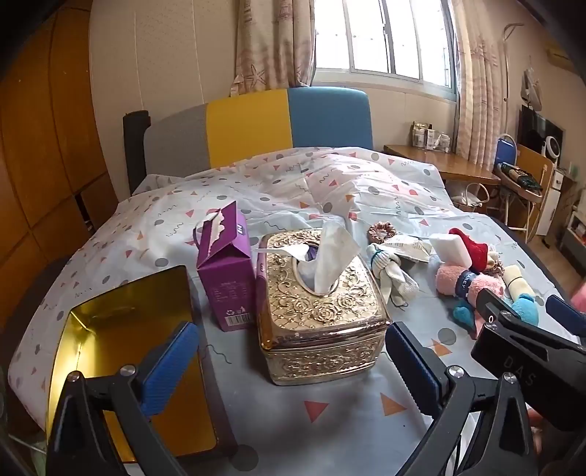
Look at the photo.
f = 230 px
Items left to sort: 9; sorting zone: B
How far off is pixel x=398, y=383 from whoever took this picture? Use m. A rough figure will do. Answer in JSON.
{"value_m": 0.20}
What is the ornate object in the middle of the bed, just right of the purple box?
a gold tissue box
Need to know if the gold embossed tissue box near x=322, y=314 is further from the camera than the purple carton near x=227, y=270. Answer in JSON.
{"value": false}
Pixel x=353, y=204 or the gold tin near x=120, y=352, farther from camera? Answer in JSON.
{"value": "pixel x=353, y=204"}
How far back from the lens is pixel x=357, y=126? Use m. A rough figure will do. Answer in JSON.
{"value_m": 0.86}
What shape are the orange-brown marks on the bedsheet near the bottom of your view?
triangular
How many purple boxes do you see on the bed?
one
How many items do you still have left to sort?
I have 9 items left to sort.
